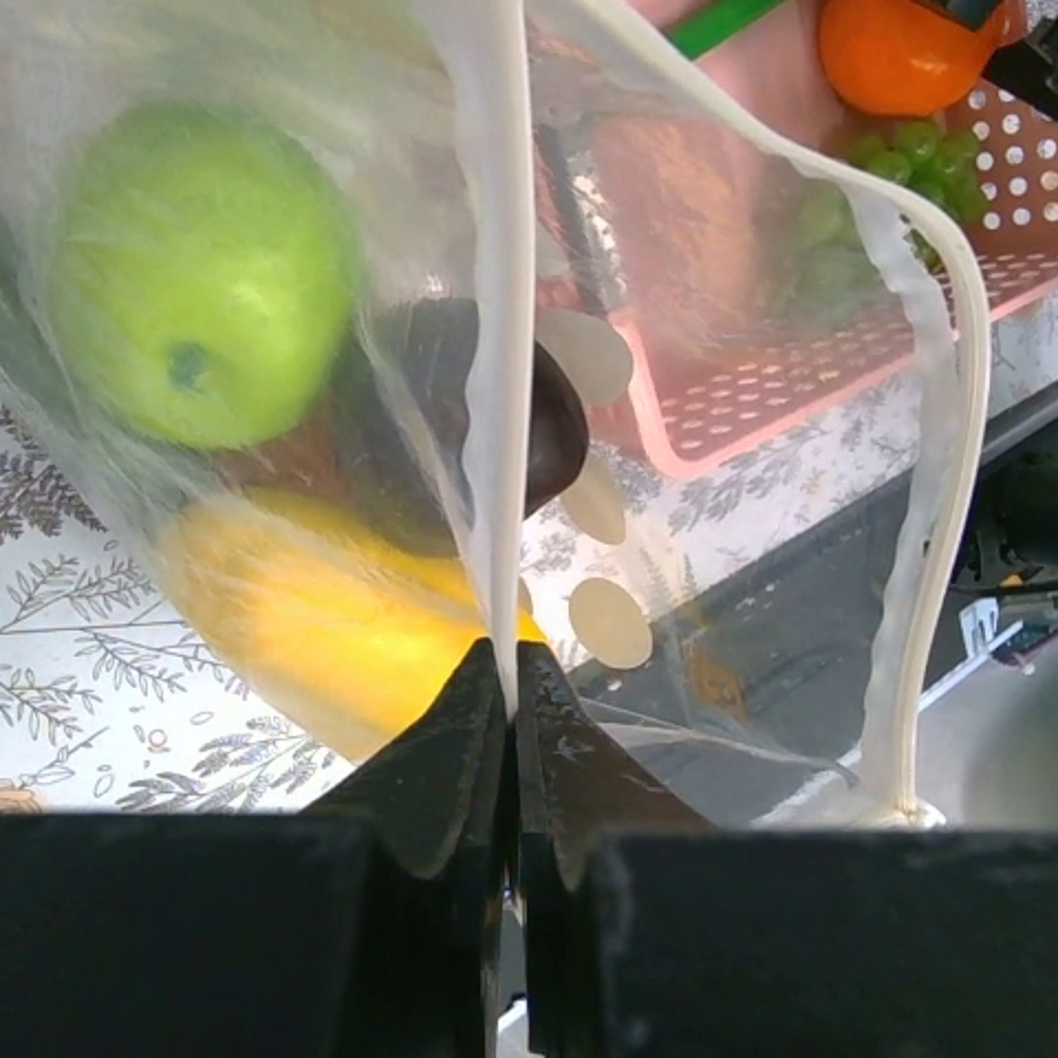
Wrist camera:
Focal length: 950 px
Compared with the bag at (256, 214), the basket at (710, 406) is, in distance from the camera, farther.
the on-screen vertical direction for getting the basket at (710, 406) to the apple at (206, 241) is up
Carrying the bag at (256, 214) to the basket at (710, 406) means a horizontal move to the right in the frame.
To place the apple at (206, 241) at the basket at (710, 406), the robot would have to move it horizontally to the right in the image.
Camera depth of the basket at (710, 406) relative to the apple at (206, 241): farther.
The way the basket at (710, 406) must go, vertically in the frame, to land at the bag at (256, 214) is up.
